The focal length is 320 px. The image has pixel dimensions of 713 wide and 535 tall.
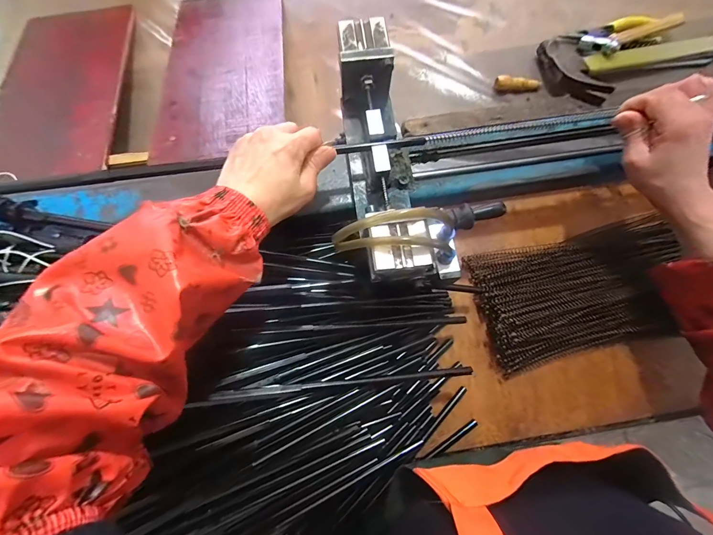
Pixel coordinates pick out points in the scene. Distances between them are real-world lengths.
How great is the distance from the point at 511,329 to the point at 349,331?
19.7cm

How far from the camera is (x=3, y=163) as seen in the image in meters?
0.405

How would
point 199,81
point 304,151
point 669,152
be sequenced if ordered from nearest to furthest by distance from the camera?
point 304,151, point 669,152, point 199,81

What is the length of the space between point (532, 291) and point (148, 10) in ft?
2.606

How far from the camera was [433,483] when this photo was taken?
9.05 inches

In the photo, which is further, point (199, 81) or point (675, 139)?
point (199, 81)

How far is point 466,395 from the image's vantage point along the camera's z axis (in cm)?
40.8

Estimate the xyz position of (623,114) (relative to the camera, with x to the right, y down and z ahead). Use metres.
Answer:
(0.283, -0.163, 0.338)

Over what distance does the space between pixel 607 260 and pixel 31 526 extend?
580mm

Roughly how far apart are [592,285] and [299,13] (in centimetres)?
62.1

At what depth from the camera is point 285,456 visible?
32.2 cm

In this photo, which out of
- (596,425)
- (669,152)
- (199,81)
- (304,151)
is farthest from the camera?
(199,81)

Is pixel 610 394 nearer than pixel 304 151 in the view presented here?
No

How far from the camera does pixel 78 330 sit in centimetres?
16.8

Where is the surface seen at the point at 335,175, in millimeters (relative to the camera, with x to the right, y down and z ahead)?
(-25, -111, 383)

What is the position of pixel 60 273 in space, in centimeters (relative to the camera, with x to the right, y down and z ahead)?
(-18.5, 0.4, 19.9)

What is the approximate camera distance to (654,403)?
409mm

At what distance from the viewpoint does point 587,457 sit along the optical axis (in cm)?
23.3

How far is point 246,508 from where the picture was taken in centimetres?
30.3

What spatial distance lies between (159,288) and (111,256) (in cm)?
3.8

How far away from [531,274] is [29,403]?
0.474 metres

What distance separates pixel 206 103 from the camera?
0.436 metres
